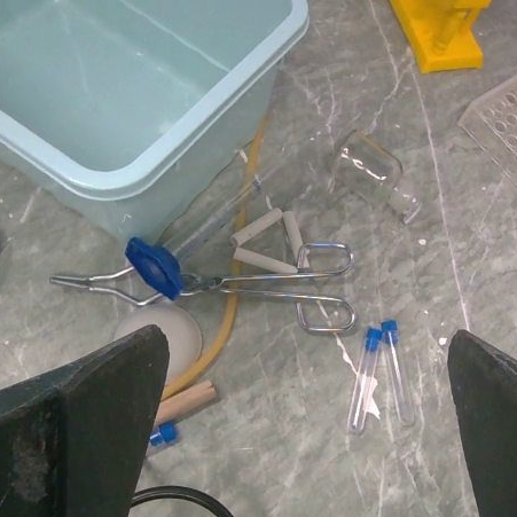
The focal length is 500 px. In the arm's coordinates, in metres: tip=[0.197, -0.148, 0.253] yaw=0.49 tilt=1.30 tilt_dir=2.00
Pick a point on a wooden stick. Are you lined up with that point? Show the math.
Wooden stick: pixel (197, 396)
Spot straight below the gripper: (247, 428)
Offset right in the image ≈ -0.039 m
Offset up in the image ≈ 0.021 m
Image right, in the arm's axes = (cos(yaw), sin(yaw)) = (cos(0.49), sin(0.49)) = (0.882, 0.471)
Image up, in the arm's axes = (-sin(yaw), cos(yaw)) = (-0.471, 0.882)
Move = offset right * image right + offset up * image up = -0.039 * (0.882, 0.471) + 0.021 * (-0.471, 0.882) = (-0.044, 0.000) m
Goal = tip + move = (0.197, -0.148) + (-0.044, 0.000) = (0.153, -0.148) m
Length of the move = sqrt((-0.044)^2 + 0.000^2) = 0.044 m
Lined up (within 0.02 m)? 0.044 >= 0.02, so no
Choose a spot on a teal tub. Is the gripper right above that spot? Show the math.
Teal tub: pixel (110, 91)
Spot straight below the gripper: (247, 428)
Offset right in the image ≈ -0.148 m
Offset up in the image ≈ 0.291 m
Image right, in the arm's axes = (cos(yaw), sin(yaw)) = (cos(0.49), sin(0.49)) = (0.882, 0.471)
Image up, in the arm's axes = (-sin(yaw), cos(yaw)) = (-0.471, 0.882)
Move = offset right * image right + offset up * image up = -0.148 * (0.882, 0.471) + 0.291 * (-0.471, 0.882) = (-0.268, 0.187) m
Goal = tip + move = (0.197, -0.148) + (-0.268, 0.187) = (-0.071, 0.039) m
Length of the move = sqrt((-0.268)^2 + 0.187^2) = 0.327 m
Lined up (within 0.02 m)? 0.327 >= 0.02, so no
